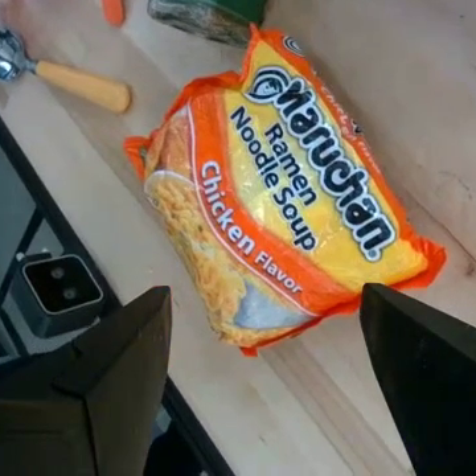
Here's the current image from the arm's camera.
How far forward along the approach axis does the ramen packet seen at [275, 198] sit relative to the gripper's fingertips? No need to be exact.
8 centimetres
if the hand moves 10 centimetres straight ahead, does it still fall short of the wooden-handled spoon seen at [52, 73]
yes
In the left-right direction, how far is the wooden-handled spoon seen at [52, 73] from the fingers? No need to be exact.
14 centimetres left
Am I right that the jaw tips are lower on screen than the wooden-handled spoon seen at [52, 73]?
yes
